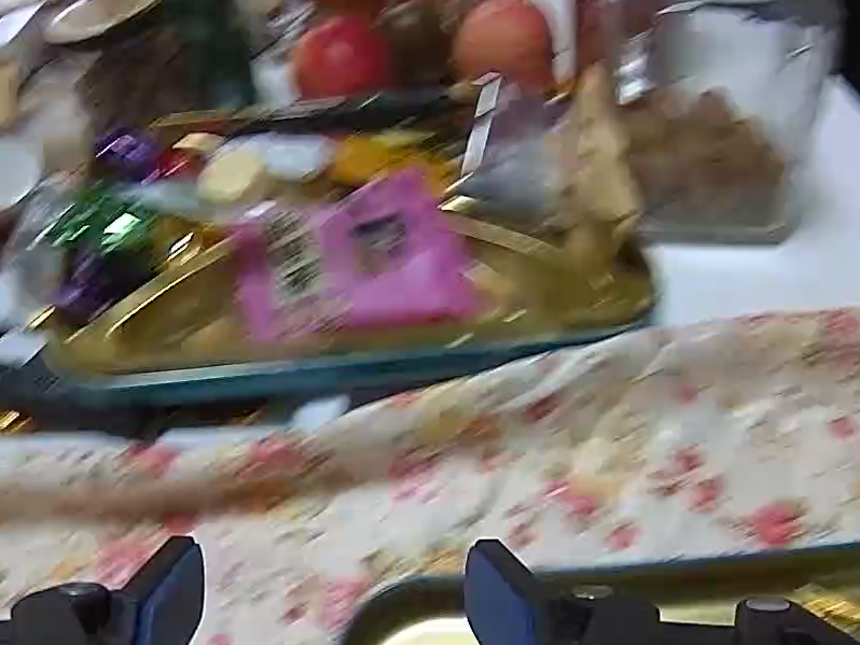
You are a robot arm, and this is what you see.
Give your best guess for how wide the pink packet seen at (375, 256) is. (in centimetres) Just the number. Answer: 6.1
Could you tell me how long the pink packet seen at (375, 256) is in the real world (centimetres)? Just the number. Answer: 10.7
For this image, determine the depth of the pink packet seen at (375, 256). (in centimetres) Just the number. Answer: 36.6
